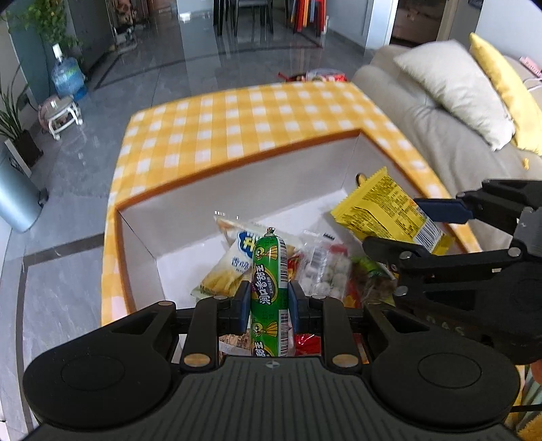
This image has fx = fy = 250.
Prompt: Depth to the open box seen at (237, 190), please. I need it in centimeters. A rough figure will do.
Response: 27 cm.

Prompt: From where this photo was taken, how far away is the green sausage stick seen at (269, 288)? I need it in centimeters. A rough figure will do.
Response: 14 cm.

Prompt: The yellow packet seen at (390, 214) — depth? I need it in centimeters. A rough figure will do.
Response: 17 cm.

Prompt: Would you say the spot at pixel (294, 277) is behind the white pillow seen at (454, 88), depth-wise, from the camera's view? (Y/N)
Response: N.

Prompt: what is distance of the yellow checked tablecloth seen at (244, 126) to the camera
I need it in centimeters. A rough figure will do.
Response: 45 cm.

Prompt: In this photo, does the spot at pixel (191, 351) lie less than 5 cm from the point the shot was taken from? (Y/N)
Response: N.

